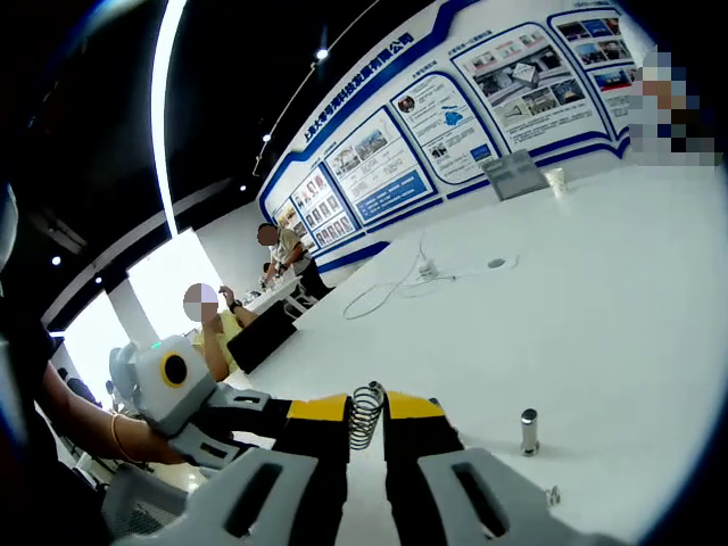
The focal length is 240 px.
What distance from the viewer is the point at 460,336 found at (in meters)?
0.32

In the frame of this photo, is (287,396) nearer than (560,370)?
No

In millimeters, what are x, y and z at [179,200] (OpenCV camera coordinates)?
(-3038, -1297, 2797)

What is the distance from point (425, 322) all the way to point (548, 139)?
1.97 metres

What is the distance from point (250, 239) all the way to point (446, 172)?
158.76 inches

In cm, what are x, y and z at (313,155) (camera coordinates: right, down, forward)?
(-74.3, -171.4, 287.4)

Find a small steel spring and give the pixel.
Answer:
[364, 418]

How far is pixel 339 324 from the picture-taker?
1.992 ft

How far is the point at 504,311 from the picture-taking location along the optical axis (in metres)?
0.30

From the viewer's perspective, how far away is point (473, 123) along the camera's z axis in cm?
156.4

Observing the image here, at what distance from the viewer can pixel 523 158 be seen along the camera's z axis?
135.1cm

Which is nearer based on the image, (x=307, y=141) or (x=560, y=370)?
(x=560, y=370)

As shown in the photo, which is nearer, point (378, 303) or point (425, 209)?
point (378, 303)

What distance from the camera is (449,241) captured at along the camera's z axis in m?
0.75

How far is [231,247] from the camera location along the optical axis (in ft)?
13.94

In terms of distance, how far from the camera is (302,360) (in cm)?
52.5

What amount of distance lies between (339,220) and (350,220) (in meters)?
0.22

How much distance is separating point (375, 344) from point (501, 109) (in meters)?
2.05
